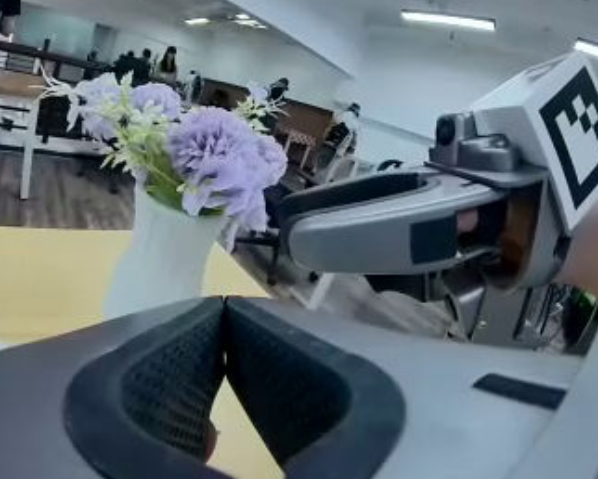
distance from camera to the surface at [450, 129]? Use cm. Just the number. 17.3
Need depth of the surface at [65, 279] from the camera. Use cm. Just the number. 36.6
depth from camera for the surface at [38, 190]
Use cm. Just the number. 153.9
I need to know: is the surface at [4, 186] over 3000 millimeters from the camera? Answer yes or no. No.
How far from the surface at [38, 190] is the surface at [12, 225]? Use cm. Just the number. 53.9
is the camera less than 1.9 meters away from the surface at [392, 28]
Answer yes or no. No.
